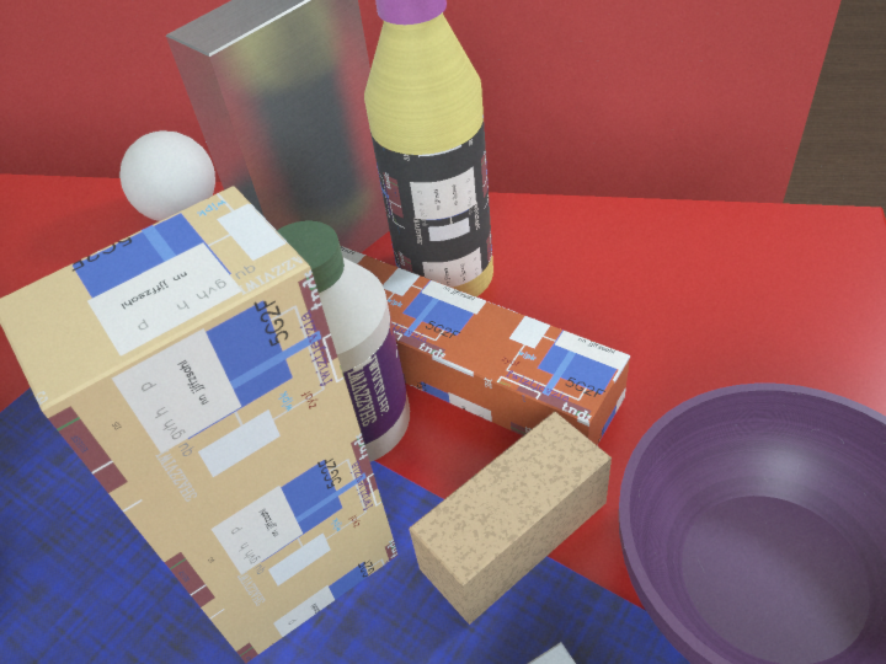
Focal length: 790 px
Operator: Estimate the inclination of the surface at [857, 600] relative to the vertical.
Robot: roughly 90°
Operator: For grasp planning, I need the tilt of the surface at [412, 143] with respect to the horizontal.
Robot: roughly 90°
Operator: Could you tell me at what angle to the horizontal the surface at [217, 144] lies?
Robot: roughly 90°
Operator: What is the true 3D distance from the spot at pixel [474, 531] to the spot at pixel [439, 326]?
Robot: roughly 0.114 m
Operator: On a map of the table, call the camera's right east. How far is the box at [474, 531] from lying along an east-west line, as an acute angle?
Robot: roughly 40°
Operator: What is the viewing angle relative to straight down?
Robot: roughly 42°
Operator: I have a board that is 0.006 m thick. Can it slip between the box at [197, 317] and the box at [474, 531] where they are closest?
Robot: yep
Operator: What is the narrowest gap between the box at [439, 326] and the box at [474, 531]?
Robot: roughly 0.005 m
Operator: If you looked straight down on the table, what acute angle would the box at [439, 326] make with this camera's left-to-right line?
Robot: roughly 32°
